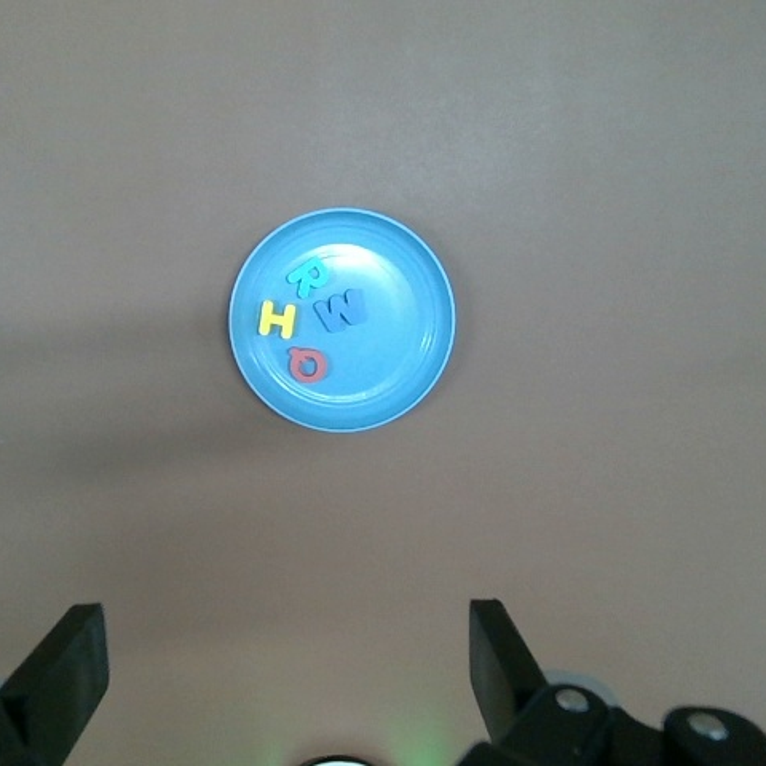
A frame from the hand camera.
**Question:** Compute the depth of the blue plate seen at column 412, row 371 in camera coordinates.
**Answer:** 55.9 cm

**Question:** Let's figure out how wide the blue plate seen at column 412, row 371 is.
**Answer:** 19.8 cm

